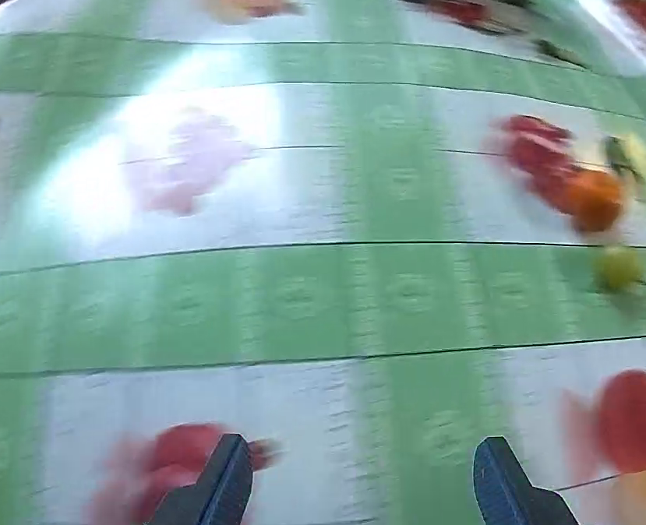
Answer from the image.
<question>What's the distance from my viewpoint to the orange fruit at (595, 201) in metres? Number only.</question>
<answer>0.230</answer>
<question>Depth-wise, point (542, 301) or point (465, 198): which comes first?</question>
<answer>point (542, 301)</answer>
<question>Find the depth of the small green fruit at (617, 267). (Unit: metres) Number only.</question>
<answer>0.216</answer>
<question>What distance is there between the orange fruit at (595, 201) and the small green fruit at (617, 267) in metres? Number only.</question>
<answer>0.039</answer>
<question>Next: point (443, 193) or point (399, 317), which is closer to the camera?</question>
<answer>point (399, 317)</answer>
